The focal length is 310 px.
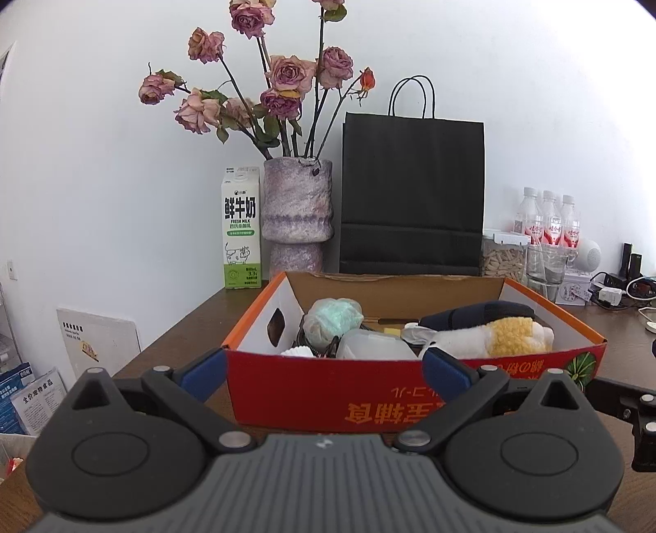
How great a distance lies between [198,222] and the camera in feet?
2.108

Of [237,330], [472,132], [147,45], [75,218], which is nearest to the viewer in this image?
[237,330]

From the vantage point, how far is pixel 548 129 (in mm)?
508

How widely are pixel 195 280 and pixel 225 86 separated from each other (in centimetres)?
45.2

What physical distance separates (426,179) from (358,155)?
12.1 cm

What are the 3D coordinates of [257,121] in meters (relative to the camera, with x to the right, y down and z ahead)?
(-0.117, -0.262, 0.468)

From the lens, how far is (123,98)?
1.900 ft

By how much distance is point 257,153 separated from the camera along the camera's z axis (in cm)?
59.5

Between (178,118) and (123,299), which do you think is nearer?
(178,118)

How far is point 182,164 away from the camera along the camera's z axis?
2.013 feet

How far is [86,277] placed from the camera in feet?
2.345

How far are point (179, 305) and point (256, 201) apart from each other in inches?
14.05

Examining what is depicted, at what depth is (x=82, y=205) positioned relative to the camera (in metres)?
0.661

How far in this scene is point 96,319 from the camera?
73.8 cm

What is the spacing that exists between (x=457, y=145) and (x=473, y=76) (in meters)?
0.238

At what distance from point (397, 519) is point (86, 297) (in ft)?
3.348

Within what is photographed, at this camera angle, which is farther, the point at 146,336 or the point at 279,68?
the point at 146,336

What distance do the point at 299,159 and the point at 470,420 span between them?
468 mm

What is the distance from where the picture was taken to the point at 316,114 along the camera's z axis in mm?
438

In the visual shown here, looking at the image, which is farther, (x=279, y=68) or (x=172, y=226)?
(x=172, y=226)

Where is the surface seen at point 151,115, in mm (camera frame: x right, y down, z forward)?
(-429, -392, 589)

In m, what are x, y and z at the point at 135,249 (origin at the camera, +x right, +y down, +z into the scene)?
(-0.486, -0.063, 0.675)

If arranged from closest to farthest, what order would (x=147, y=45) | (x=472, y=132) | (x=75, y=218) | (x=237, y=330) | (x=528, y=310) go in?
(x=237, y=330) → (x=528, y=310) → (x=472, y=132) → (x=147, y=45) → (x=75, y=218)
